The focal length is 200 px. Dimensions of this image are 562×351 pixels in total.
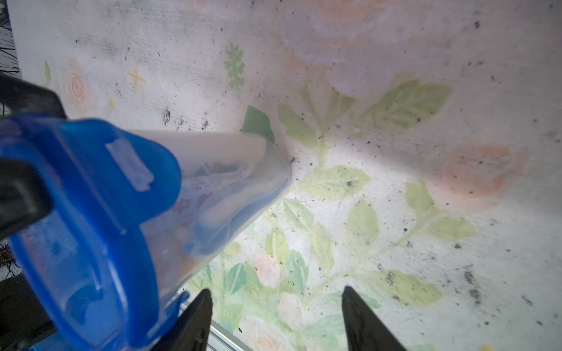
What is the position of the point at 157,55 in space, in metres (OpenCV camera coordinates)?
(-0.129, -0.131, 0.215)

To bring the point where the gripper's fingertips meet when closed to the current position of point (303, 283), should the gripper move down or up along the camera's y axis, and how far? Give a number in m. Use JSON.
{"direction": "down", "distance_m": 0.050}

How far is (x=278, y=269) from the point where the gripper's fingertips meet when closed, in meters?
0.132

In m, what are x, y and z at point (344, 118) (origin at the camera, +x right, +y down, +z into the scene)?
(0.055, -0.048, 0.157)

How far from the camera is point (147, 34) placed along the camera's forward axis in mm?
215

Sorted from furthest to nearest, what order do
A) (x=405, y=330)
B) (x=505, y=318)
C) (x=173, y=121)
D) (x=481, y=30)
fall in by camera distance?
(x=173, y=121) → (x=405, y=330) → (x=505, y=318) → (x=481, y=30)

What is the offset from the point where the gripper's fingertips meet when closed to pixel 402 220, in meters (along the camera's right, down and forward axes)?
(0.101, -0.022, 0.063)

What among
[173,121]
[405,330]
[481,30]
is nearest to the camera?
[481,30]

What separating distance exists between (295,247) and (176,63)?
0.724 ft

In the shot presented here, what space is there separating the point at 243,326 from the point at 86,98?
1.238 feet

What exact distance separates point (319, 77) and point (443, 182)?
11.7 cm

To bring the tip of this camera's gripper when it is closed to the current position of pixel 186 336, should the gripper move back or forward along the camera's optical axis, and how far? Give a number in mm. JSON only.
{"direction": "back", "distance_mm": 27}

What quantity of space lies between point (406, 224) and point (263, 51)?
0.180 m

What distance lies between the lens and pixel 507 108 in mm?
120

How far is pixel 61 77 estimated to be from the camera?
298 mm

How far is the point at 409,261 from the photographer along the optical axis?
0.536ft

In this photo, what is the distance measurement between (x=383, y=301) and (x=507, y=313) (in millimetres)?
82

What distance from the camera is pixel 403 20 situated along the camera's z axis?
0.129 m

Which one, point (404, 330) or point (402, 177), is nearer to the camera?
point (402, 177)

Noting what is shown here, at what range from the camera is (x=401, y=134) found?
14.5 cm

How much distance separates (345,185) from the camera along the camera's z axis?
6.68 inches

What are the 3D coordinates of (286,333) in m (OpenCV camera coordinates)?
(0.014, 0.170, 0.240)

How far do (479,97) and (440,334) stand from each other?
0.177m

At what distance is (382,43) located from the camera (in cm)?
13.6

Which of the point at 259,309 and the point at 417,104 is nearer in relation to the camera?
the point at 417,104

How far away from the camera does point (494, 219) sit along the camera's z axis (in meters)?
0.135
